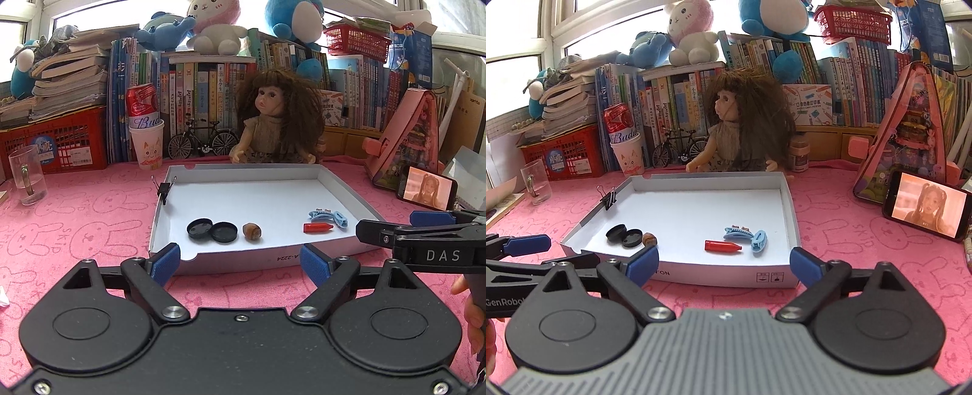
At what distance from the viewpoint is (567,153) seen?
549 millimetres

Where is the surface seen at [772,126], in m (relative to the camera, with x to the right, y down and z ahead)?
(0.083, -0.120, 0.389)

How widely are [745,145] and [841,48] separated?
353 mm

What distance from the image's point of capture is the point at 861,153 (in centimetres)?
35.0

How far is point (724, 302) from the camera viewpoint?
206mm

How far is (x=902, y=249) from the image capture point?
0.747 feet

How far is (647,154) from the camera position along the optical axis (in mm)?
574

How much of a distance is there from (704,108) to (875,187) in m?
0.416

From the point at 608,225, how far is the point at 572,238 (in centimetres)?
7.3

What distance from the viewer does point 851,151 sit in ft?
1.179

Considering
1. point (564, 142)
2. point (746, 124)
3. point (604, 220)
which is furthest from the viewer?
point (564, 142)

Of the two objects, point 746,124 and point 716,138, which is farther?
point 716,138

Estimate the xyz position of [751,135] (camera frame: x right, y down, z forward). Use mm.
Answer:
(47, -107, 408)

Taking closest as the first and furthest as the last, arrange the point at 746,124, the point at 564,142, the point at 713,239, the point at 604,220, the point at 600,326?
the point at 600,326 → the point at 713,239 → the point at 604,220 → the point at 746,124 → the point at 564,142

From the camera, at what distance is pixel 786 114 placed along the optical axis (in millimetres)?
386

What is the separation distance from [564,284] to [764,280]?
0.585ft

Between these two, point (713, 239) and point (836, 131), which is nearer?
point (713, 239)

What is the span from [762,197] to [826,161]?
0.214m

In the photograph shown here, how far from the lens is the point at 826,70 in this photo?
0.447 metres

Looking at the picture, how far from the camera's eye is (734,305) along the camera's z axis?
20.2 centimetres

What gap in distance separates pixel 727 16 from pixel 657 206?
58.2 cm

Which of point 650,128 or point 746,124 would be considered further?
point 650,128

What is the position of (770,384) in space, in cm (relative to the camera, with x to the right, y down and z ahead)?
(0.9, 3.8, 3.2)
